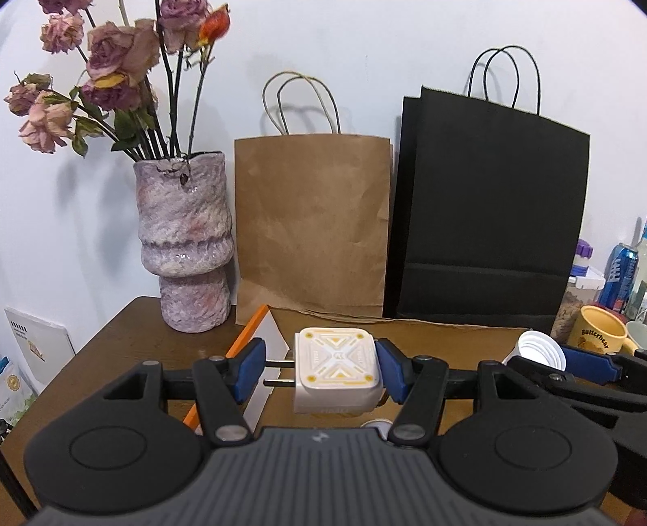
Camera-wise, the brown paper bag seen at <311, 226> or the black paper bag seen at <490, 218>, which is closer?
black paper bag
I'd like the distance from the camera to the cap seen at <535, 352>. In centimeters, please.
15.5
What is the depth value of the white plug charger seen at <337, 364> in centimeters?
13.3
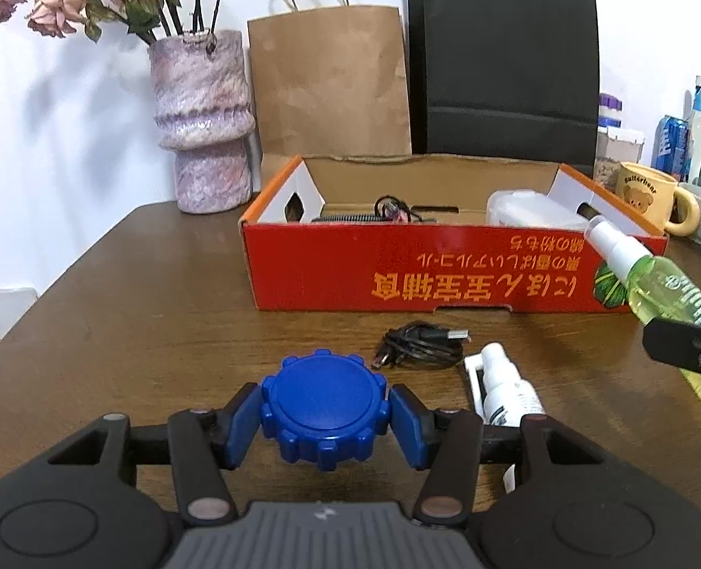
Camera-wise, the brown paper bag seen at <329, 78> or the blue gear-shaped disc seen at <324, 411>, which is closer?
blue gear-shaped disc
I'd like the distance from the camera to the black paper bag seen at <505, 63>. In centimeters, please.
41.3
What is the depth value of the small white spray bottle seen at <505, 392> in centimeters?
18.1
